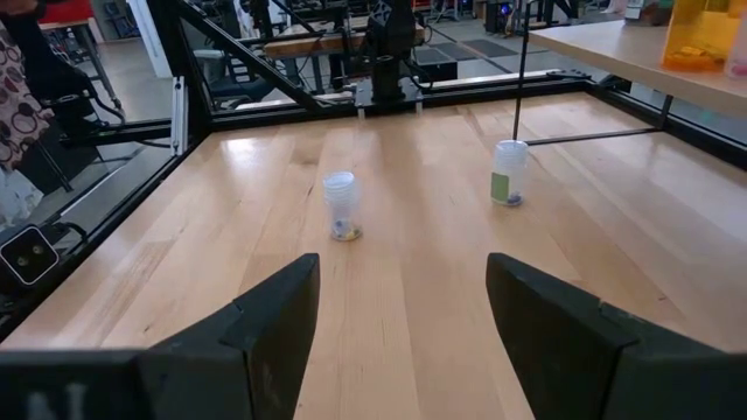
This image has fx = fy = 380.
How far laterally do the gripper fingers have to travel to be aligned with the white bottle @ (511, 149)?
right: 5.0in
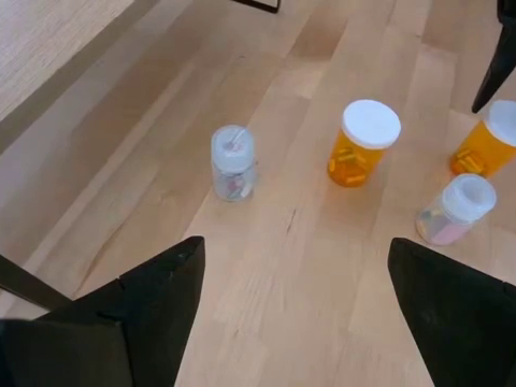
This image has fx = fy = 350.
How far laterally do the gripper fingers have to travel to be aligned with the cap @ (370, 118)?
right: 2.8in
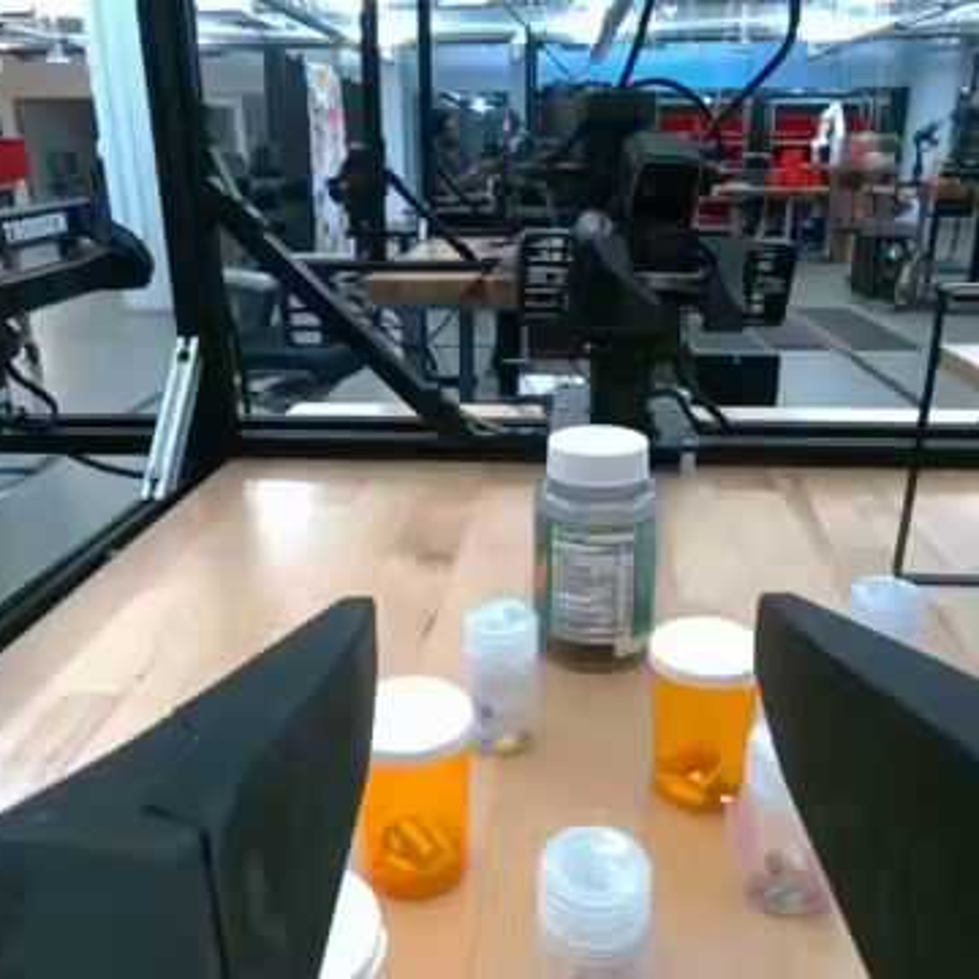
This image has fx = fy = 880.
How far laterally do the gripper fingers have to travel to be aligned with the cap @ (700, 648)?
right: 2.7in
